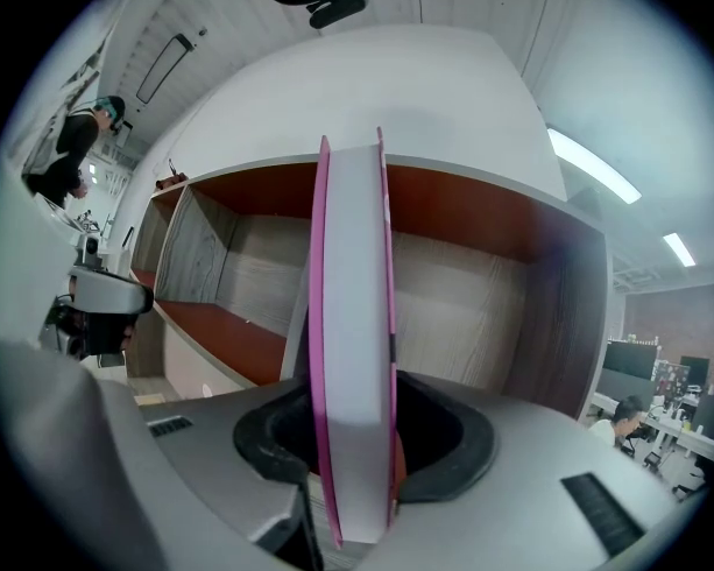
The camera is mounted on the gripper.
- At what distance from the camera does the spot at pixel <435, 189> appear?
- approximately 13.9 cm
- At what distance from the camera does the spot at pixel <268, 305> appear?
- approximately 29.2 cm
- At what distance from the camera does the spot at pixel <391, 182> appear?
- approximately 14.7 cm
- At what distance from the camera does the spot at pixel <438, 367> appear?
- approximately 21.2 cm
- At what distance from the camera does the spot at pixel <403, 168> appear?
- approximately 12.7 cm
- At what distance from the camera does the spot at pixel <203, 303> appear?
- approximately 29.9 cm
